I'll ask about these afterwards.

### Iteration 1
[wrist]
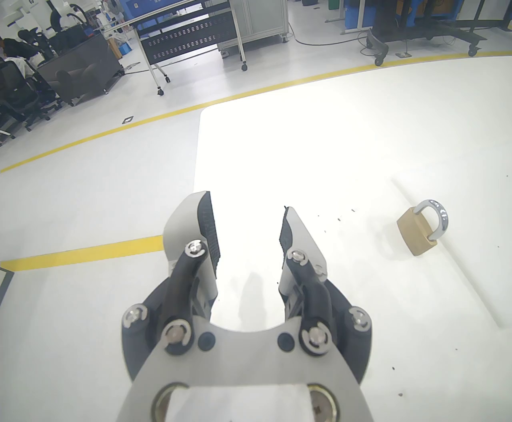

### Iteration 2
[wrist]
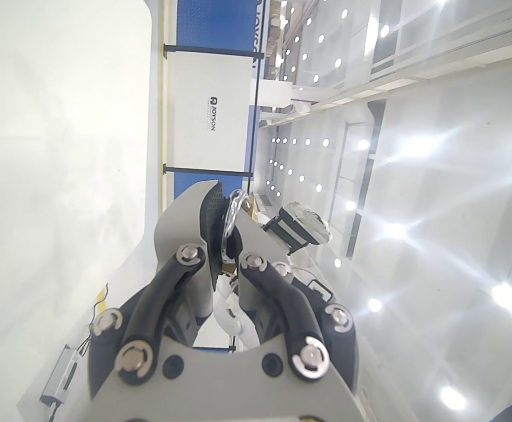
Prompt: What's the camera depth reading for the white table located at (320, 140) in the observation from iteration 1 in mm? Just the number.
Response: 326

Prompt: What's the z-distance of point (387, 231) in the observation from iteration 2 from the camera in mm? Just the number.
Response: 5735

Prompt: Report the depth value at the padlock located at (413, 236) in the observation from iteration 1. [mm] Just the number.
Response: 198

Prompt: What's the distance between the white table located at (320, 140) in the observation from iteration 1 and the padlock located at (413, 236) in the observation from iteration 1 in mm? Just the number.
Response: 204

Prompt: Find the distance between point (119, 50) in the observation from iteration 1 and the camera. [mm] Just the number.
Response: 4013

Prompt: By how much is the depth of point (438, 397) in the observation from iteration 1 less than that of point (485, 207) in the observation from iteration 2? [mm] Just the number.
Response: 3755

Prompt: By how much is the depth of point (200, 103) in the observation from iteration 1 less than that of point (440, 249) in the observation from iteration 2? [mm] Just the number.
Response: 2645

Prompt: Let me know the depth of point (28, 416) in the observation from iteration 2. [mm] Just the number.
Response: 971

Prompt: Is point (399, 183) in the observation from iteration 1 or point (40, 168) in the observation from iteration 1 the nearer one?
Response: point (399, 183) in the observation from iteration 1

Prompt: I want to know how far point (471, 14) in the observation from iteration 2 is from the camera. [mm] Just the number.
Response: 3812

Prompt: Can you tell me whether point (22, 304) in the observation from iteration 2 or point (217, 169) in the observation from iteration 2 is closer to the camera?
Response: point (22, 304) in the observation from iteration 2

